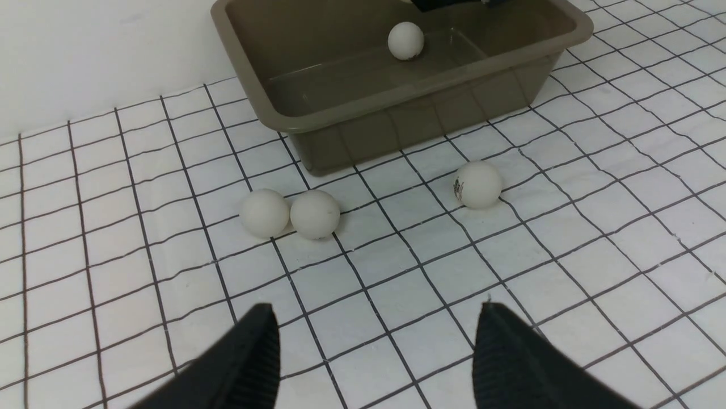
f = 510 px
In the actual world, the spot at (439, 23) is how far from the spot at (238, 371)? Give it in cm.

58.3 centimetres

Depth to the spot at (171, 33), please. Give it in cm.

52.2 centimetres

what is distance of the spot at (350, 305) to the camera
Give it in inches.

15.2 inches

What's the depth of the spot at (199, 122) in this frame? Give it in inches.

21.1 inches

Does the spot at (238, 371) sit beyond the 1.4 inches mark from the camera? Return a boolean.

true

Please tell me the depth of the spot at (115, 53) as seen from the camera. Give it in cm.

51.5 centimetres

